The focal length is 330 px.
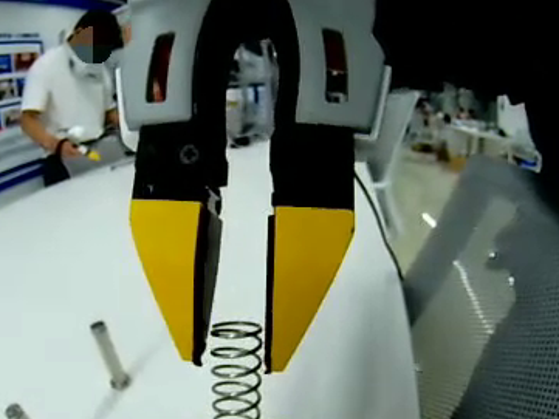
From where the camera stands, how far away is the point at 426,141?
4746mm

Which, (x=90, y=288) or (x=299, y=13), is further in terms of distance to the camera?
(x=90, y=288)

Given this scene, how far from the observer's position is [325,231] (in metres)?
0.080

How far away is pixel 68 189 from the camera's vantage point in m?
0.961

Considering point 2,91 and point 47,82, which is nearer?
point 47,82

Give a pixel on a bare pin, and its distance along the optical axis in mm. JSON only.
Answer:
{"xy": [110, 351], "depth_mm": 188}

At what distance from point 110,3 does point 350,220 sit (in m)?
3.912

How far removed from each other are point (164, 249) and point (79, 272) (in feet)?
1.264

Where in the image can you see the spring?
(237, 390)

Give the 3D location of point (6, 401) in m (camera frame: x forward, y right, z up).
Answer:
(0.161, -0.218, -0.147)

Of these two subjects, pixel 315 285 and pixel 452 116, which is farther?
pixel 452 116

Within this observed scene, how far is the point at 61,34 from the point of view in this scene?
2.171 meters

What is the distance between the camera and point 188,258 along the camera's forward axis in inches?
3.16

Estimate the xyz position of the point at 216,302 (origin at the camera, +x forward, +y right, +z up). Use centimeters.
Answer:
(31.3, -6.3, -9.2)

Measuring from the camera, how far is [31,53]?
6.228ft

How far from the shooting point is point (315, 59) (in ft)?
0.284

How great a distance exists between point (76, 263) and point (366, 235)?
42.8cm

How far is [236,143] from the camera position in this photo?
4.909ft

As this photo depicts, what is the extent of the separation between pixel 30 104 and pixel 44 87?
0.098m
